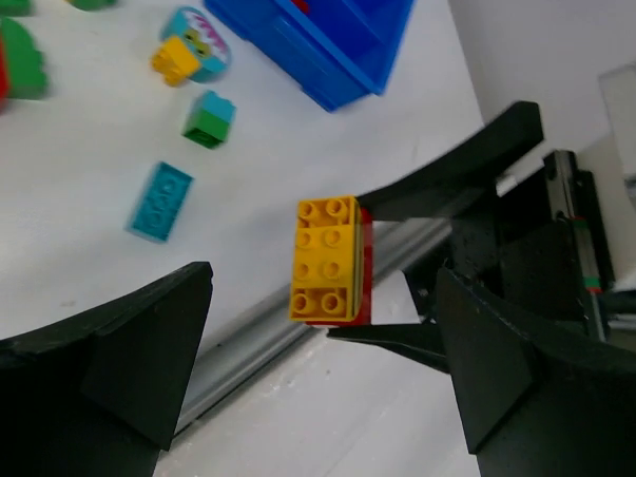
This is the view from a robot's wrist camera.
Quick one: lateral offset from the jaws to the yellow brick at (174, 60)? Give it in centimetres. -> 13.8 cm to the left, more or less.
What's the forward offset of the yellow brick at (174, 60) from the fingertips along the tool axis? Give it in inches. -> I'd say 10.0 in.
